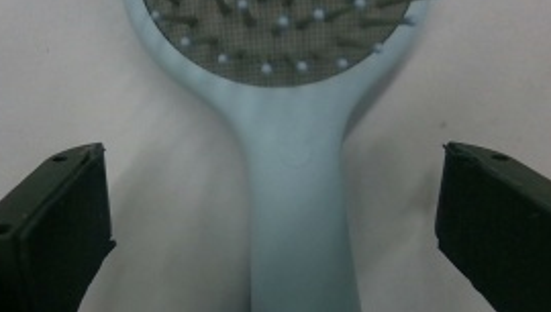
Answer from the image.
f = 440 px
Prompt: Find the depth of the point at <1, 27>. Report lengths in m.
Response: 0.115

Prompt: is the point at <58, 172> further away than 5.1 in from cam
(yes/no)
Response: No.

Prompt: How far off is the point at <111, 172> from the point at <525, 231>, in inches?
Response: 3.7

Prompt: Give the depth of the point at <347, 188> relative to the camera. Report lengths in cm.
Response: 12.1

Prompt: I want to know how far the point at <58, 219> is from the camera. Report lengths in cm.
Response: 7.0

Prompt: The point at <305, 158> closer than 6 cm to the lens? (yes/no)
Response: No.

